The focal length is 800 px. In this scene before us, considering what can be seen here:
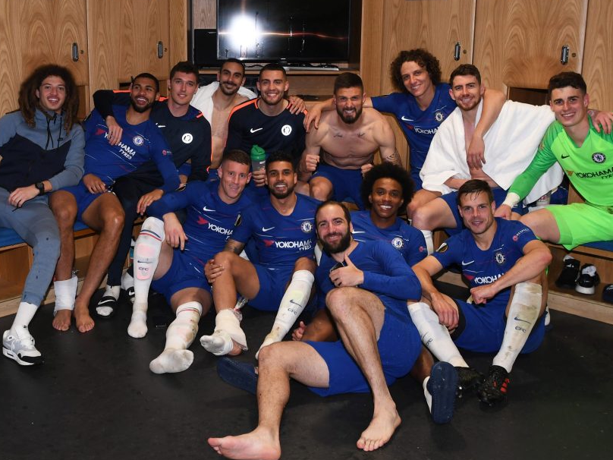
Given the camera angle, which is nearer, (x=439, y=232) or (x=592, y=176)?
(x=592, y=176)

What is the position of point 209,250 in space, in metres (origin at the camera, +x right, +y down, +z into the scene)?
(-0.51, 0.11, 4.16)

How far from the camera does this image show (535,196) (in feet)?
14.3

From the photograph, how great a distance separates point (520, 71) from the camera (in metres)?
4.84

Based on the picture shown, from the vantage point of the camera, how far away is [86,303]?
410 centimetres

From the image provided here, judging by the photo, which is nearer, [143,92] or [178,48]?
[143,92]

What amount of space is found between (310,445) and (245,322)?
1.32 meters

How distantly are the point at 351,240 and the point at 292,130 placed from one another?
1510 millimetres

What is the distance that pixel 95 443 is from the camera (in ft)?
9.56

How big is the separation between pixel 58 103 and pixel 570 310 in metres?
2.99

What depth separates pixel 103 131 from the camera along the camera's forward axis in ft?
14.8

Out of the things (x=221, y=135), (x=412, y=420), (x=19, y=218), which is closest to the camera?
(x=412, y=420)

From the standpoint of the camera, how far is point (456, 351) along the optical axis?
344 centimetres

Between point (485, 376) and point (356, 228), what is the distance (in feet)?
2.96

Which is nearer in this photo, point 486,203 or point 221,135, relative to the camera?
point 486,203

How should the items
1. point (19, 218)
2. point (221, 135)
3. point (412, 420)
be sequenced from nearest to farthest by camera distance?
point (412, 420)
point (19, 218)
point (221, 135)

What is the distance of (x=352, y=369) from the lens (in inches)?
123

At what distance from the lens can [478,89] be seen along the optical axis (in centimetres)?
436

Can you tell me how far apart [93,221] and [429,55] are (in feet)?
7.30

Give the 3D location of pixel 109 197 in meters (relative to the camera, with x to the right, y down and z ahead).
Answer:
(-1.05, -0.17, 4.25)

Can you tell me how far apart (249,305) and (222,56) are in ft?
6.59

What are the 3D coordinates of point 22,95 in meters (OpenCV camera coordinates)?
(-1.51, -0.72, 4.24)

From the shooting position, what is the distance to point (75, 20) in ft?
15.8
